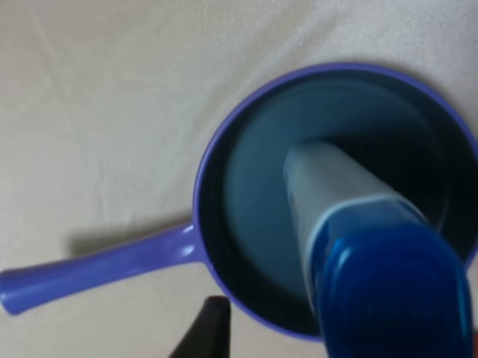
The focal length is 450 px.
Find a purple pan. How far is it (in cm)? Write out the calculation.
Position in the image: (376, 112)
Opposite edges: (204, 153), (295, 336)
Size in the image = sqrt((295 - 204)**2 + (336 - 153)**2) = 204 px
Actual size ~ 11.4 cm
Depth = focal length * actual size / size in the image = 450 * 11.4 / 204 = 25.1 cm
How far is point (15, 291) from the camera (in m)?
0.237
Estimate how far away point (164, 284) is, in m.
0.296
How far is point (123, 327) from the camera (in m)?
0.305
